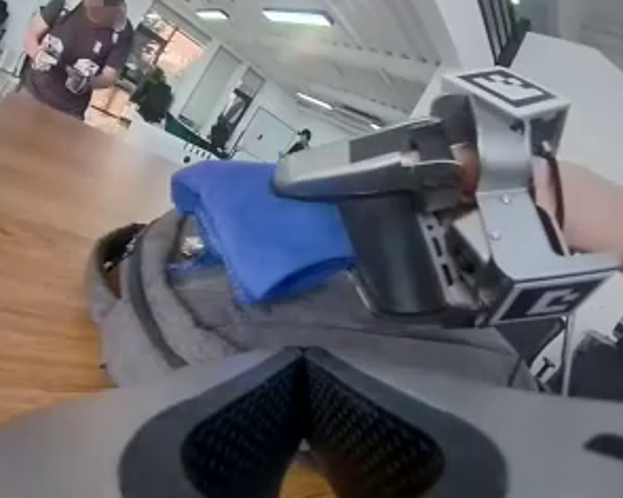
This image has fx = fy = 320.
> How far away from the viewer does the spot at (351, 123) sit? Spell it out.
Four hundred seventy-one centimetres
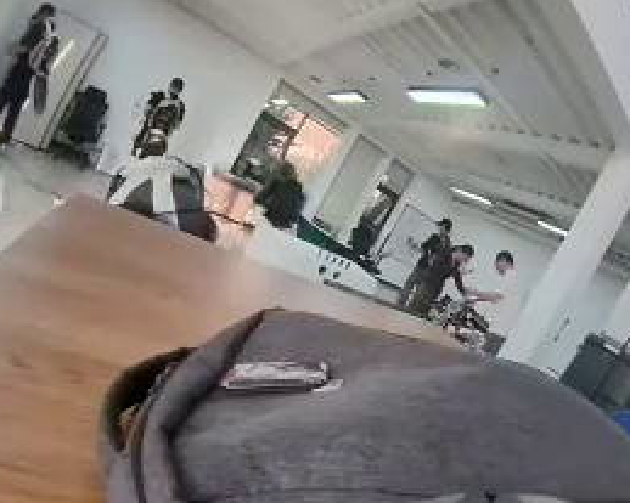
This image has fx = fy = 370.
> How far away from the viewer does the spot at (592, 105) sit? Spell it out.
Two hundred sixteen centimetres
